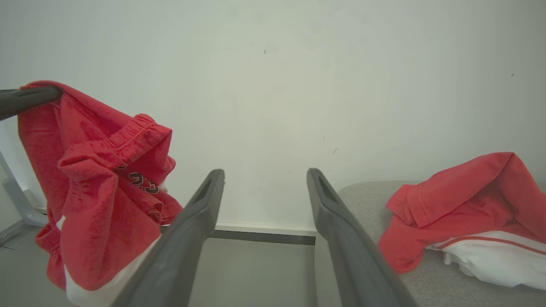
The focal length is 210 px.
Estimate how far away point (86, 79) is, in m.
0.552
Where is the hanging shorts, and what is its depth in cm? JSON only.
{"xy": [93, 183], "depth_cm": 15.8}
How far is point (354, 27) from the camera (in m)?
0.426
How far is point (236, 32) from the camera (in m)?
0.460
